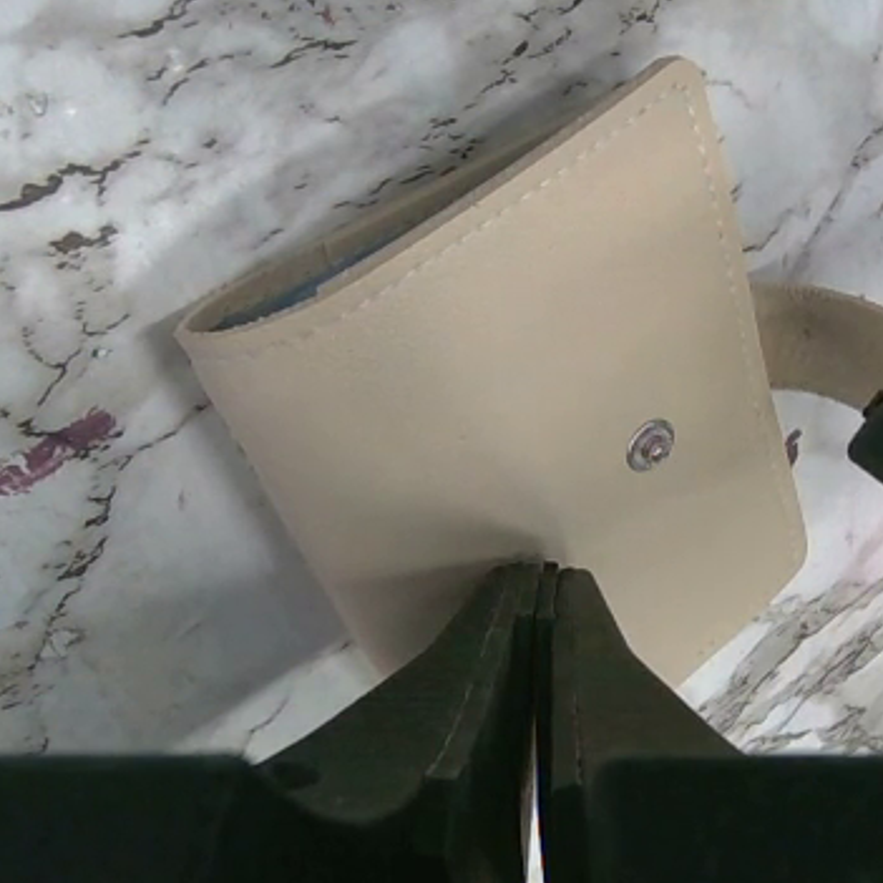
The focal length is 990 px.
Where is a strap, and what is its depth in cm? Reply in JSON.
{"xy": [836, 345], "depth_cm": 16.3}
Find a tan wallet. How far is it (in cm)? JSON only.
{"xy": [529, 363], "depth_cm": 12.8}
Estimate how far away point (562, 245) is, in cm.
12.3
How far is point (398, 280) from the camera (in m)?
0.112
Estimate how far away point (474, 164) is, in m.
0.134
